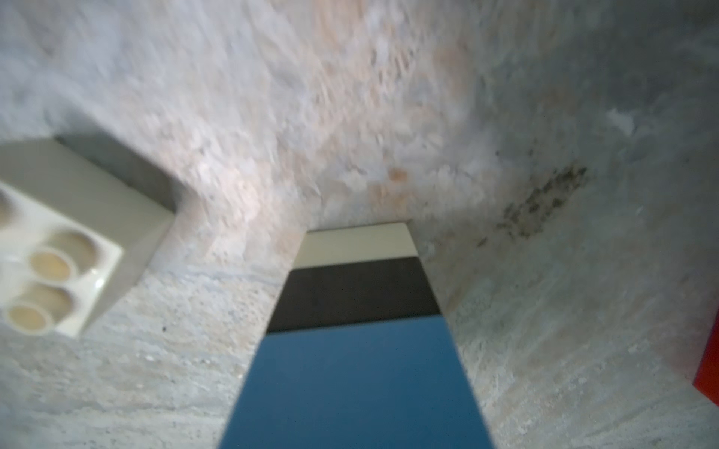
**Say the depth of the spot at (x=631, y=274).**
approximately 9.6 cm

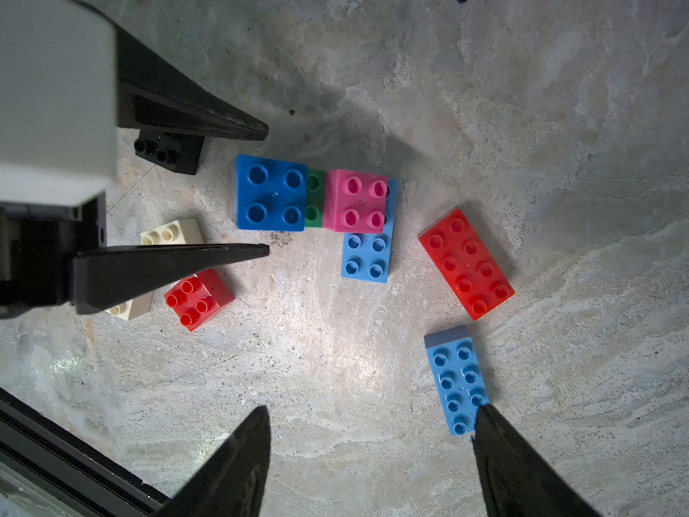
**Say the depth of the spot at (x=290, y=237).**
approximately 21.7 cm

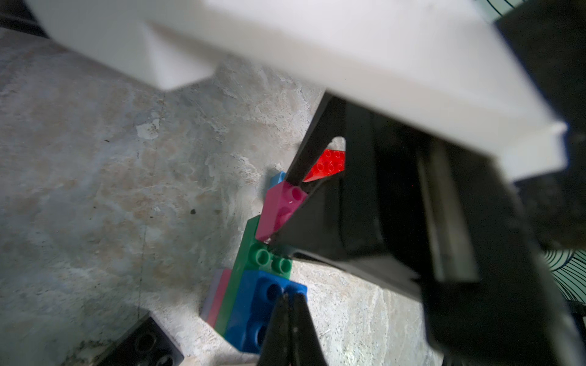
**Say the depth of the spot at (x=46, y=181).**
approximately 12.5 cm

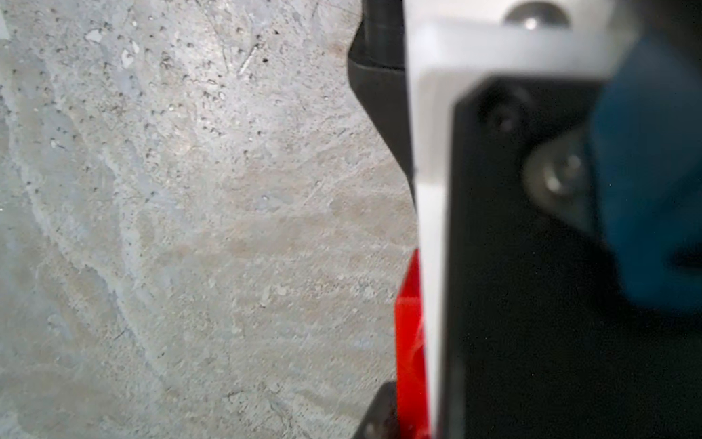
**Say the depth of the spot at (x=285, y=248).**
approximately 19.7 cm

